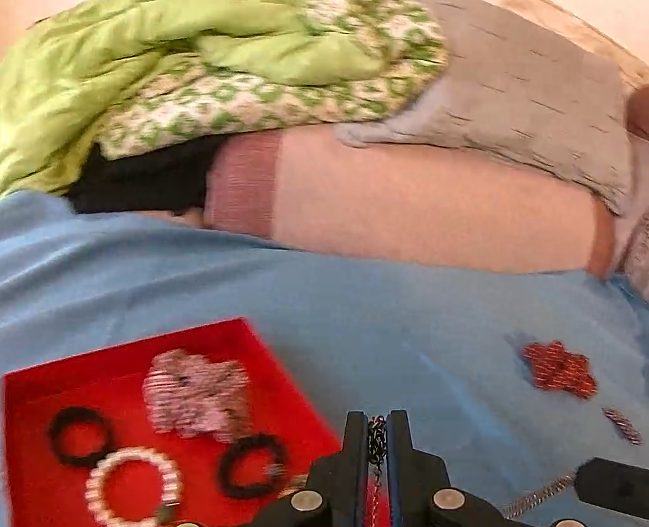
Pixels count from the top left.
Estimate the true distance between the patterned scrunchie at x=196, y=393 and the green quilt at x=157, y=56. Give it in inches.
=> 21.6
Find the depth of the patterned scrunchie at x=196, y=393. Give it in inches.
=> 10.5
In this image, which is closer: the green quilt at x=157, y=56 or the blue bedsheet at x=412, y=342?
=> blue bedsheet
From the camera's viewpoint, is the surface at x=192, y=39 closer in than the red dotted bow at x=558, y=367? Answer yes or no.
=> No
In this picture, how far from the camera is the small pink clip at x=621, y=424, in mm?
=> 325
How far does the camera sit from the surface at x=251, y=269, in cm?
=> 50.0
